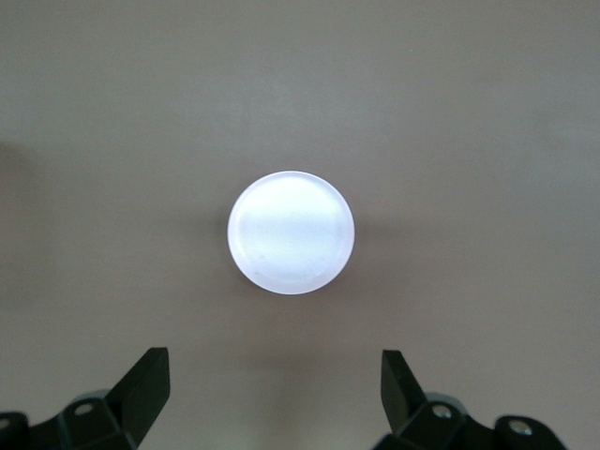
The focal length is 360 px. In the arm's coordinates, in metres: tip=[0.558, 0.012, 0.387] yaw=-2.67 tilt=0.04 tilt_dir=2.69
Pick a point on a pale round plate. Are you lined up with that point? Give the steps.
Pale round plate: pixel (291, 231)
Spot straight below the gripper: (285, 227)
Error right in the image ~ 0.008 m
Error up in the image ~ -0.005 m
Image right, in the arm's axes = (cos(yaw), sin(yaw)) = (cos(-2.67), sin(-2.67)) = (-0.891, -0.454)
Image up, in the arm's axes = (-sin(yaw), cos(yaw)) = (0.454, -0.891)
Move = error right * image right + error up * image up = 0.008 * (-0.891, -0.454) + (-0.005) * (0.454, -0.891) = (-0.009, 0.001) m
New position = tip + move = (0.558, 0.012) + (-0.009, 0.001) = (0.549, 0.013) m
Length of the move = sqrt((-0.009)**2 + 0.001**2) = 0.009 m
Lined up (within 0.02 m)? 0.009 < 0.02, so yes
